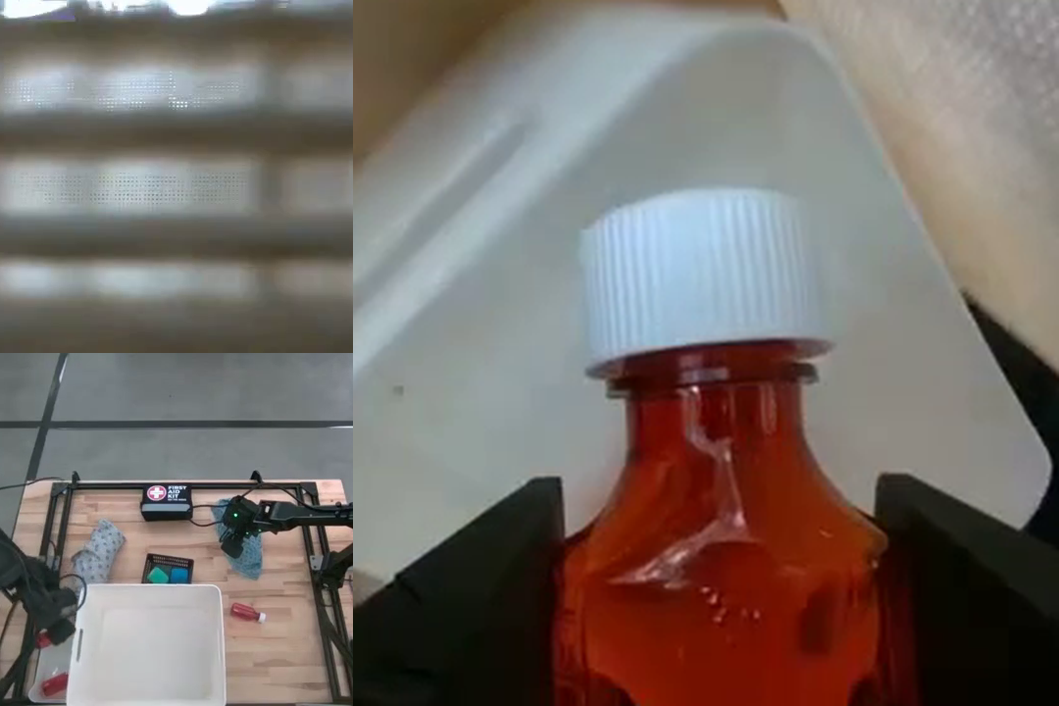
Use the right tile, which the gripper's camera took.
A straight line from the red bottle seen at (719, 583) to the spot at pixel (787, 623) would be 8 mm long.
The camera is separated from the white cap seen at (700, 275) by 87 mm.
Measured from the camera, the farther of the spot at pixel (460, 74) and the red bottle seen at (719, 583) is the spot at pixel (460, 74).
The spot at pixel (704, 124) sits 126 mm from the camera.
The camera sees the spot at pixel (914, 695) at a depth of 88 mm.
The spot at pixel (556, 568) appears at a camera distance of 89 mm.
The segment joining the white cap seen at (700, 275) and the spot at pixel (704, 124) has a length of 47 mm.
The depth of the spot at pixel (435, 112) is 175 mm.
